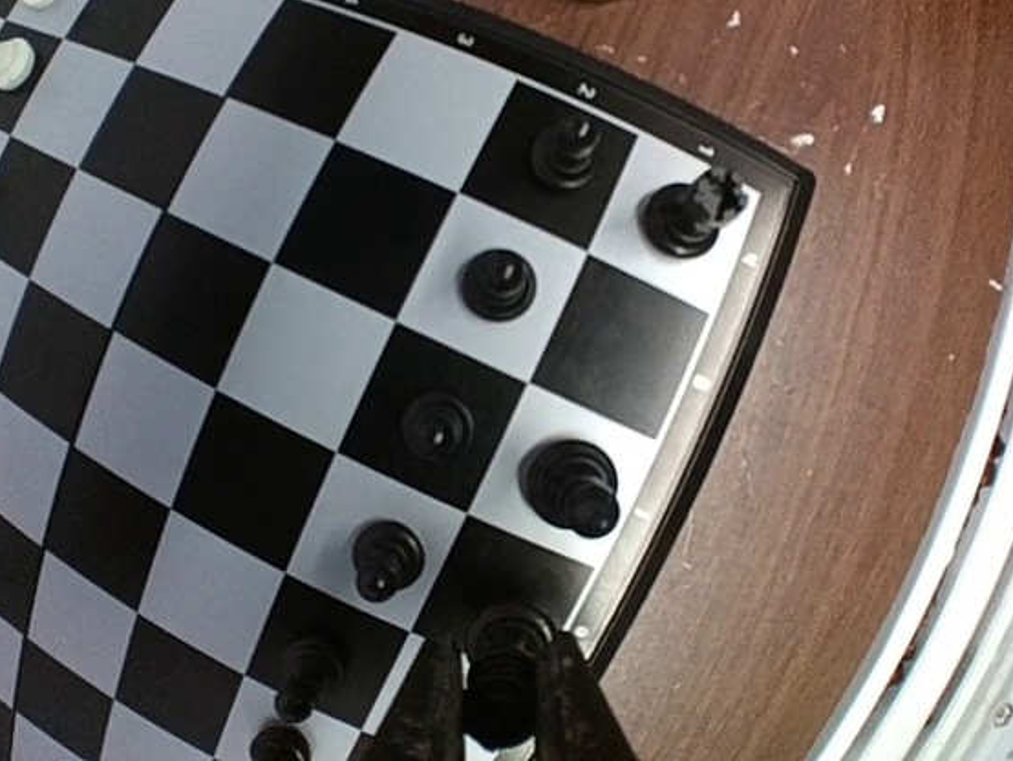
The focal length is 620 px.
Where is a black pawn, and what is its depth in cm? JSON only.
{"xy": [386, 551], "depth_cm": 12.1}
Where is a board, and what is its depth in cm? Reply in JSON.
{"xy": [174, 335], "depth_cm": 13.0}
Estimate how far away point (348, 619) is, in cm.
12.8
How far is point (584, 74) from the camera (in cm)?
13.7
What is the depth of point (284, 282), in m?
0.131
